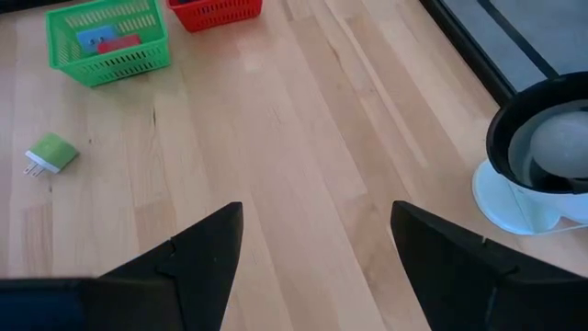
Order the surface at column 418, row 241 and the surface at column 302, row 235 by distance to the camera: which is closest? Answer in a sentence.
Looking at the surface at column 418, row 241 and the surface at column 302, row 235, the camera sits closer to the surface at column 418, row 241.

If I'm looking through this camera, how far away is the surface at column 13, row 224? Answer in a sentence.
In camera coordinates, the surface at column 13, row 224 has a depth of 35.3 centimetres.

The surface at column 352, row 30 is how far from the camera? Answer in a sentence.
From the viewpoint of this photo, the surface at column 352, row 30 is 49.4 centimetres away.

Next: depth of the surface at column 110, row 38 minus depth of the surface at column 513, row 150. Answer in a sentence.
Compared with the surface at column 513, row 150, the surface at column 110, row 38 is farther from the lens by 12.4 centimetres.

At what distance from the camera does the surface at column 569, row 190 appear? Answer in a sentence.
From the viewpoint of this photo, the surface at column 569, row 190 is 24.4 centimetres away.

